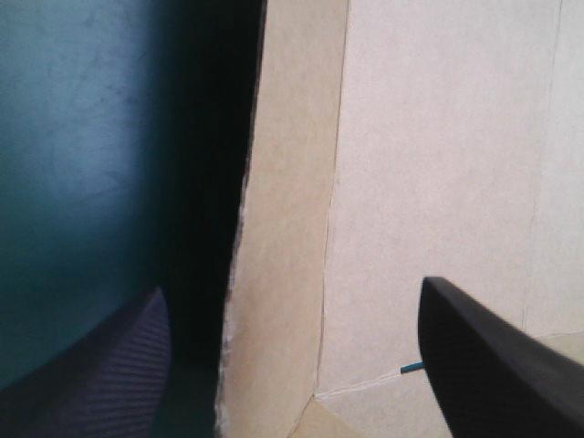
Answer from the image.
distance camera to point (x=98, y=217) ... 17.3 cm
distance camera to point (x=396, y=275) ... 26.1 cm
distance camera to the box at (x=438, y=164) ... 27.3 cm
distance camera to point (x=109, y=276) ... 17.7 cm
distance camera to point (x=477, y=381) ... 8.8 cm
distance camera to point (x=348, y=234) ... 24.0 cm
